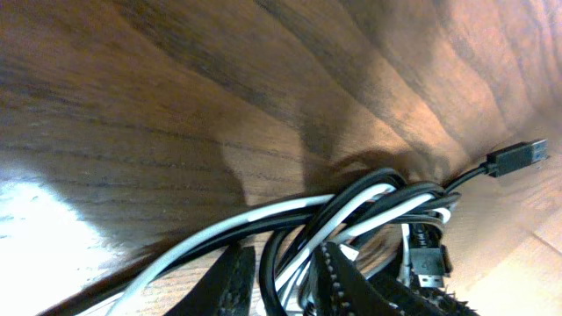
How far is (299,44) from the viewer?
2.50 inches

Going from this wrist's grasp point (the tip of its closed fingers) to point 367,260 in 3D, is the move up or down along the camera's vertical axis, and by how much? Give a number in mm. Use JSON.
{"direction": "down", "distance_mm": 24}

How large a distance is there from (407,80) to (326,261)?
0.061m

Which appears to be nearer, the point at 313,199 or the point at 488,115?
the point at 313,199

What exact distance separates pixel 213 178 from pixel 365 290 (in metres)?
0.045

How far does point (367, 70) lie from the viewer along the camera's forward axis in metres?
0.079

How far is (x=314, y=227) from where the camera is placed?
0.319ft

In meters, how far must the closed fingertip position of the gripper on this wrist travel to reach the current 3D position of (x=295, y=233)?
0.012

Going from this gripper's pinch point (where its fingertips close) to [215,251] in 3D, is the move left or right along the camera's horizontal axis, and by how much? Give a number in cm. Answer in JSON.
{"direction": "left", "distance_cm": 2.0}

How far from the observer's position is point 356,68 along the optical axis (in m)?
0.076

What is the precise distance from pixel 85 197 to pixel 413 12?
9.1cm

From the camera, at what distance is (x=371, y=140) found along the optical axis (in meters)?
0.100

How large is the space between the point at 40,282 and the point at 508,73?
7.01 inches

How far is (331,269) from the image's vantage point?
0.244 ft

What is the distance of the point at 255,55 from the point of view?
6.0cm

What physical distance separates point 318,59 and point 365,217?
0.062 meters

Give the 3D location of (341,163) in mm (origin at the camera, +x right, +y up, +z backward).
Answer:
(20, -2, -99)

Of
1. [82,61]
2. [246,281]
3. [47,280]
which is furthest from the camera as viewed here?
[246,281]

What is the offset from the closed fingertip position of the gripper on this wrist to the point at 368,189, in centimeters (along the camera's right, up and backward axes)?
(3.1, 2.3, -0.5)

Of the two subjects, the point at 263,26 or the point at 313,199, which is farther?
the point at 313,199

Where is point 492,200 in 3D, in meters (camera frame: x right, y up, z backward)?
(0.184, -0.037, -0.248)

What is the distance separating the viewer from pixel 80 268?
2.76 inches

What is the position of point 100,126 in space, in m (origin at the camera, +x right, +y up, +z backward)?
(-0.034, 0.006, -0.053)

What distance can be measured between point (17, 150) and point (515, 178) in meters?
0.319

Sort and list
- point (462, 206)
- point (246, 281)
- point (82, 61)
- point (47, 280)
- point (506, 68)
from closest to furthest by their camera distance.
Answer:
1. point (82, 61)
2. point (47, 280)
3. point (246, 281)
4. point (506, 68)
5. point (462, 206)

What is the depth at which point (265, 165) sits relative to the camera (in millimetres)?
81

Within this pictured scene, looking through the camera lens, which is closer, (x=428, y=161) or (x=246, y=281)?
(x=246, y=281)
